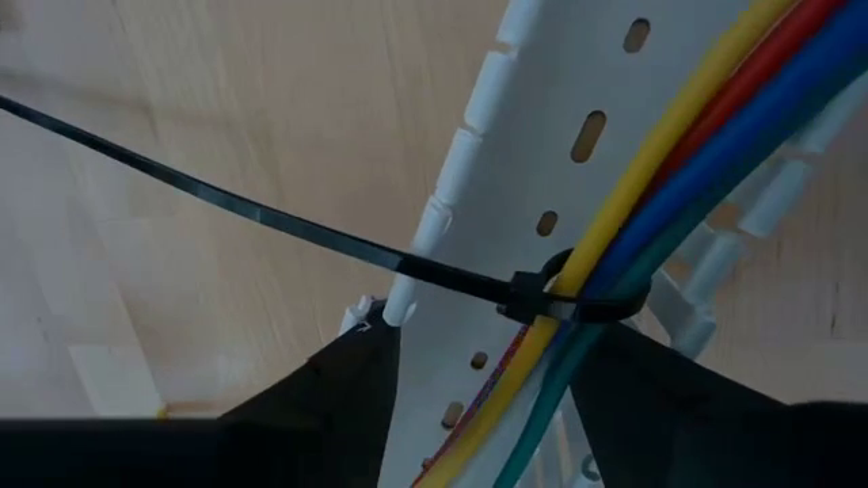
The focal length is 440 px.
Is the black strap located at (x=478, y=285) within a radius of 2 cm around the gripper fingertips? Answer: Nope
